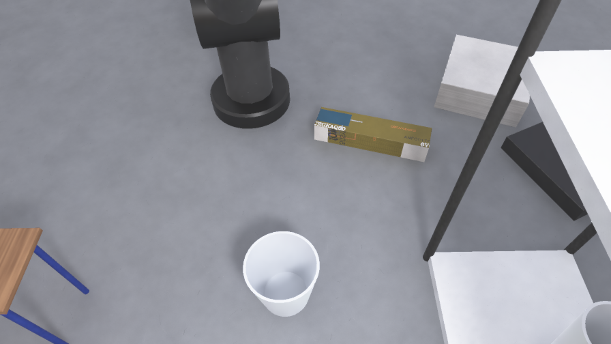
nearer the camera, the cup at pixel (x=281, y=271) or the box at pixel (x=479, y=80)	The cup.
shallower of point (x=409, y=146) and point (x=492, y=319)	Point (x=492, y=319).
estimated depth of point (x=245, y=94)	0.69 m.
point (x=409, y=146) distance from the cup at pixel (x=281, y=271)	0.28 m.
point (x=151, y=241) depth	0.59 m.
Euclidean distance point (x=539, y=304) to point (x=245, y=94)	0.52 m.
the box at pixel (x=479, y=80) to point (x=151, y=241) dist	0.58 m.
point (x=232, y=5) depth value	0.51 m.
